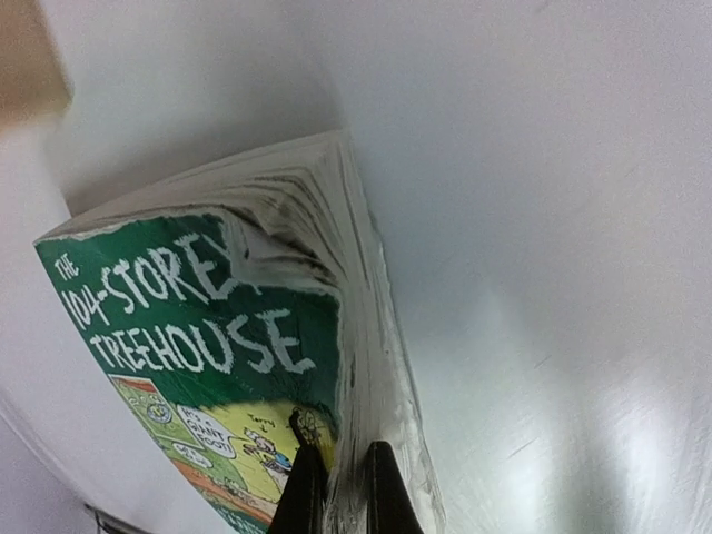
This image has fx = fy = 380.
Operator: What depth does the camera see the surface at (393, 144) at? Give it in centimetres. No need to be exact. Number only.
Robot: 9
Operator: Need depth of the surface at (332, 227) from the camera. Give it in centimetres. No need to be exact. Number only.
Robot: 8
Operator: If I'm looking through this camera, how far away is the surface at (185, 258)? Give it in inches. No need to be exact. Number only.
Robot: 3
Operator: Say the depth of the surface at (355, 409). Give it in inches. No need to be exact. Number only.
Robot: 3
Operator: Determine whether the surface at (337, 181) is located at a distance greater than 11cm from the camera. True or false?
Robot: false
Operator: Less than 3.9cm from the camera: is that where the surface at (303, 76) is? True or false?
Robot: false
